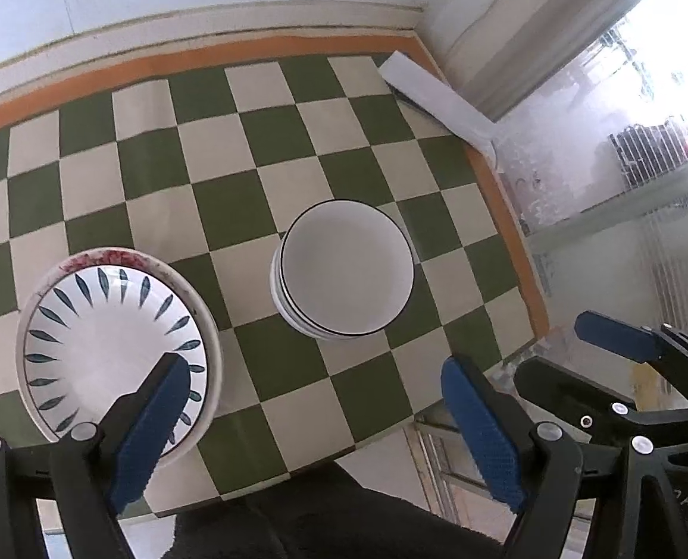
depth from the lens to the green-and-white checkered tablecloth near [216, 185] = 365 millimeters
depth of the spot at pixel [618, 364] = 502 millimeters
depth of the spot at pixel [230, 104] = 389 millimeters
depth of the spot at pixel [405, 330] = 405 millimeters
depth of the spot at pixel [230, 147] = 378 millimeters
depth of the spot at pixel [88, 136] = 321 millimeters
